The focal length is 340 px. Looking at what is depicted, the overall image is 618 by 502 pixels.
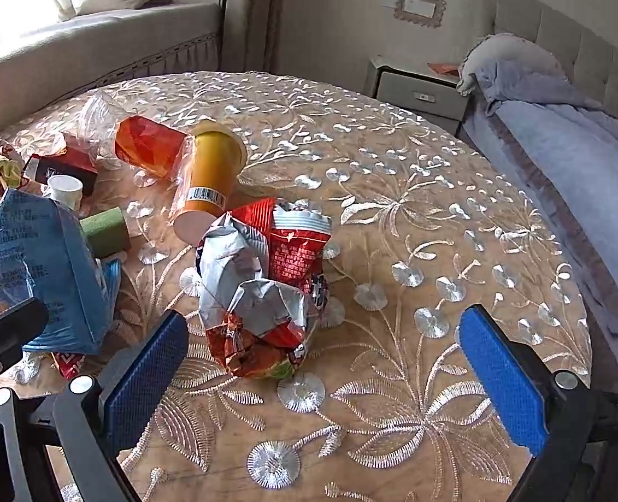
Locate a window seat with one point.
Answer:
(51, 58)

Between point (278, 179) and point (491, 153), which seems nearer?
point (278, 179)

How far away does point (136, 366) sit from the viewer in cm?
7.8

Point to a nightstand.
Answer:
(421, 94)

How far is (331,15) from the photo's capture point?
4.773 feet

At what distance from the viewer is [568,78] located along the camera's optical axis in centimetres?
133.4

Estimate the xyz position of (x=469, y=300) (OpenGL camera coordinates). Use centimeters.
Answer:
(11.4, -3.8, -22.0)

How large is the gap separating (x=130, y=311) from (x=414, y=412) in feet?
0.561

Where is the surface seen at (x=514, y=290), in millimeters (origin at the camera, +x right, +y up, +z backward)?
(163, -35, -232)

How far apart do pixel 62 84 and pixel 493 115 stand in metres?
1.477

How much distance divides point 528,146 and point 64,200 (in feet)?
4.114

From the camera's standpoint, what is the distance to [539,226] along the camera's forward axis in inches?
12.07

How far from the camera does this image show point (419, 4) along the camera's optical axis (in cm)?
136.2

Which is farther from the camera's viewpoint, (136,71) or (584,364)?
(136,71)

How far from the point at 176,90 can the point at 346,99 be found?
11.16 inches

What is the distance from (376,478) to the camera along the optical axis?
12.9 centimetres

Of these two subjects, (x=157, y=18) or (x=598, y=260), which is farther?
(x=157, y=18)

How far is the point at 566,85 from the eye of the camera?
1.134 meters

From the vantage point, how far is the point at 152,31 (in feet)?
2.346
